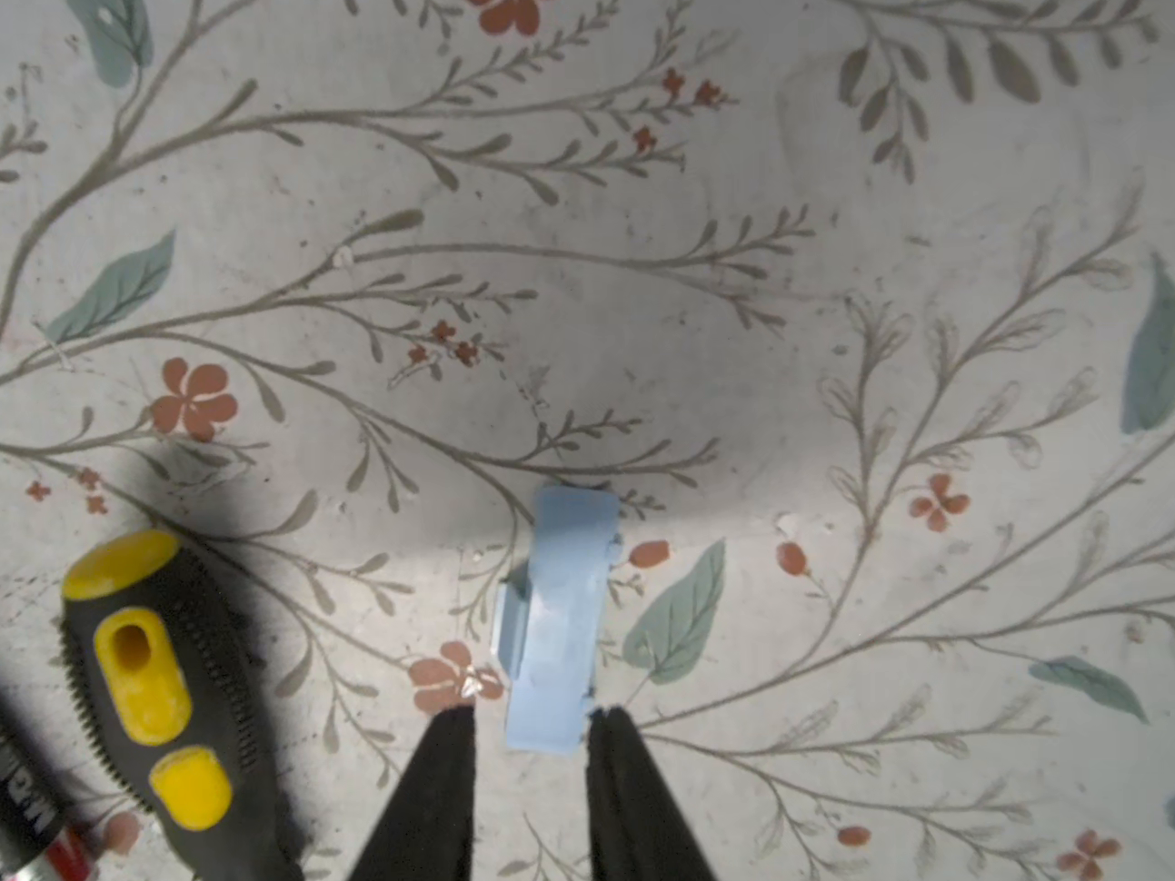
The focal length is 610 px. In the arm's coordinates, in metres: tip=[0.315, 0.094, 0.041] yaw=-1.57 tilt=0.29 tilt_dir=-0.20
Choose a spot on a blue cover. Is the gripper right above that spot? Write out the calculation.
Blue cover: pixel (557, 624)
Going straight down, the gripper lands at: (532, 614)
Offset right in the picture ≈ 0.005 m
Offset up in the picture ≈ -0.002 m
Picture right, in the arm's axes = (cos(yaw), sin(yaw)) = (cos(-1.57), sin(-1.57)) = (0.001, -1.000)
Picture up, in the arm's axes = (-sin(yaw), cos(yaw)) = (1.000, 0.001)
Move = offset right × picture right + offset up × picture up = 0.005 × (0.001, -1.000) + (-0.002) × (1.000, 0.001) = (-0.002, -0.005) m
New position = tip + move = (0.315, 0.094) + (-0.002, -0.005) = (0.313, 0.089) m
Distance to move = √((-0.002)² + (-0.005)²) = 0.005 m
Lined up (within 0.02 m)? 0.005 < 0.02, so yes
